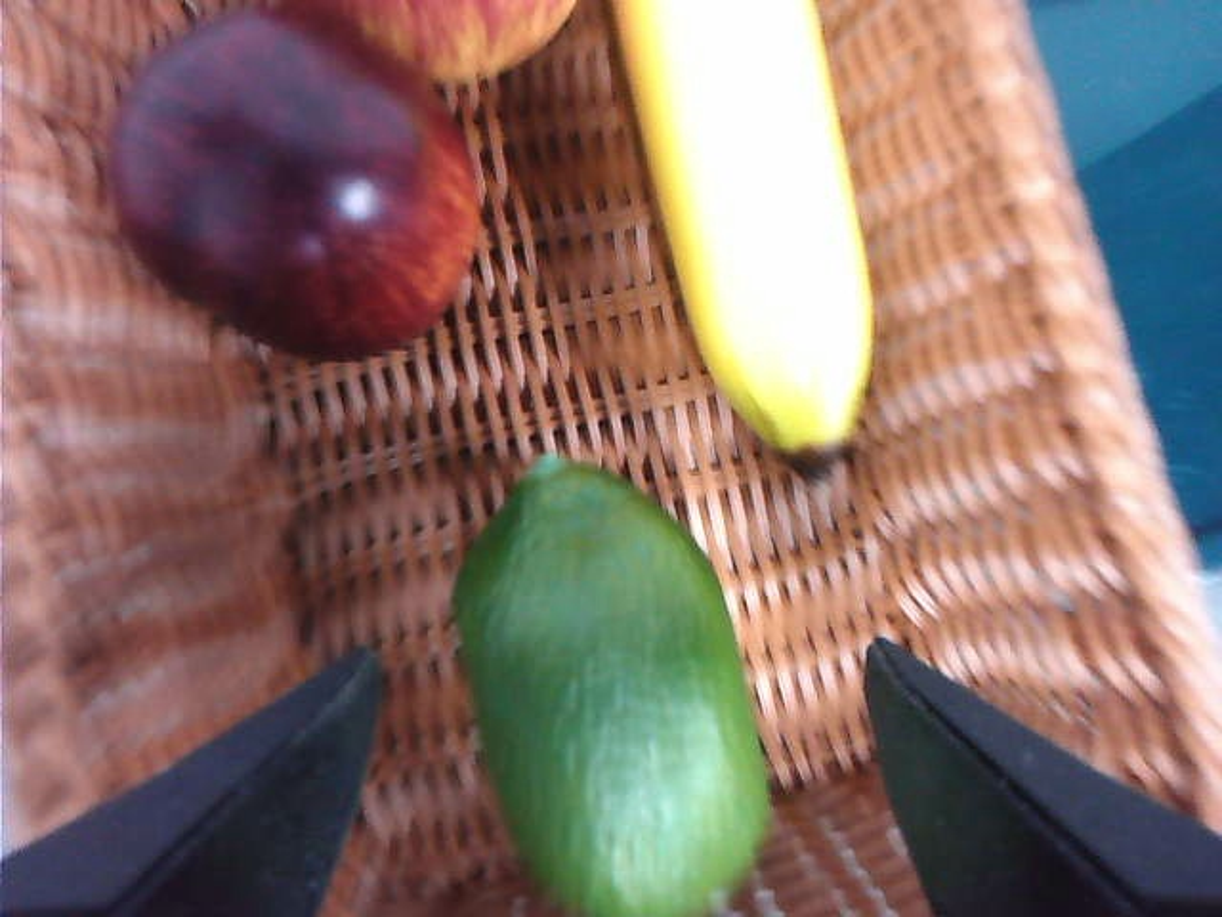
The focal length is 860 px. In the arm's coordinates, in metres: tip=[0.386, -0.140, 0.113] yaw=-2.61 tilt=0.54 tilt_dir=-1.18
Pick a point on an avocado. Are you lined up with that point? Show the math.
Avocado: at (610, 696)
Spot straight below the gripper: (620, 659)
Gap right in the picture ≈ -0.001 m
Gap up in the picture ≈ -0.006 m
Picture right, in the arm's axes = (cos(yaw), sin(yaw)) = (cos(-2.61), sin(-2.61)) = (-0.862, -0.507)
Picture up, in the arm's axes = (-sin(yaw), cos(yaw)) = (0.507, -0.862)
Move = gap right × picture right + gap up × picture up = -0.001 × (-0.862, -0.507) + (-0.006) × (0.507, -0.862) = (-0.002, 0.006) m
New position = tip + move = (0.386, -0.140) + (-0.002, 0.006) = (0.384, -0.134) m
Distance to move = √((-0.002)² + 0.006²) = 0.006 m
Lined up (within 0.02 m)? 0.006 < 0.02, so yes
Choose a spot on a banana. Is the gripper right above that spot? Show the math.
Banana: at (751, 213)
Spot straight below the gripper: (620, 659)
Gap right in the picture ≈ 0.029 m
Gap up in the picture ≈ 0.089 m
Picture right, in the arm's axes = (cos(yaw), sin(yaw)) = (cos(-2.61), sin(-2.61)) = (-0.862, -0.507)
Picture up, in the arm's axes = (-sin(yaw), cos(yaw)) = (0.507, -0.862)
Move = gap right × picture right + gap up × picture up = 0.029 × (-0.862, -0.507) + 0.089 × (0.507, -0.862) = (0.020, -0.091) m
New position = tip + move = (0.386, -0.140) + (0.020, -0.091) = (0.406, -0.231) m
Distance to move = √(0.020² + (-0.091)²) = 0.093 m
Lined up (within 0.02 m)? 0.093 ≥ 0.02, so no
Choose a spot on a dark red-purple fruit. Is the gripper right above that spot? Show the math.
Dark red-purple fruit: at (293, 182)
Spot straight below the gripper: (620, 659)
Gap right in the picture ≈ -0.055 m
Gap up in the picture ≈ 0.080 m
Picture right, in the arm's axes = (cos(yaw), sin(yaw)) = (cos(-2.61), sin(-2.61)) = (-0.862, -0.507)
Picture up, in the arm's axes = (-sin(yaw), cos(yaw)) = (0.507, -0.862)
Move = gap right × picture right + gap up × picture up = -0.055 × (-0.862, -0.507) + 0.080 × (0.507, -0.862) = (0.088, -0.041) m
New position = tip + move = (0.386, -0.140) + (0.088, -0.041) = (0.474, -0.181) m
Distance to move = √(0.088² + (-0.041)²) = 0.097 m
Lined up (within 0.02 m)? 0.097 ≥ 0.02, so no
